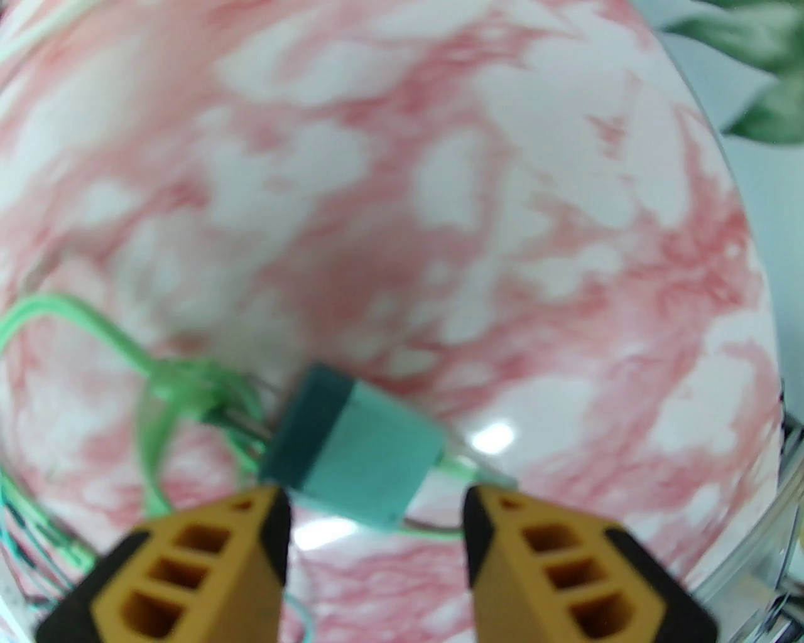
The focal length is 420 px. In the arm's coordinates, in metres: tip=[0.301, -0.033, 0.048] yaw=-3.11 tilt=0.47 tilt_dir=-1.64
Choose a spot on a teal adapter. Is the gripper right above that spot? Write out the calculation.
Teal adapter: pixel (355, 452)
Going straight down, the gripper lands at: (381, 479)
Gap right in the image ≈ -0.007 m
Gap up in the image ≈ 0.009 m
Image right, in the arm's axes = (cos(yaw), sin(yaw)) = (cos(-3.11), sin(-3.11)) = (-1.000, -0.032)
Image up, in the arm's axes = (-sin(yaw), cos(yaw)) = (0.032, -1.000)
Move = gap right × image right + gap up × image up = -0.007 × (-1.000, -0.032) + 0.009 × (0.032, -1.000) = (0.007, -0.009) m
New position = tip + move = (0.301, -0.033) + (0.007, -0.009) = (0.308, -0.042) m
Length of the move = √(0.007² + (-0.009)²) = 0.011 m
Lined up (within 0.02 m)? 0.011 < 0.02, so yes
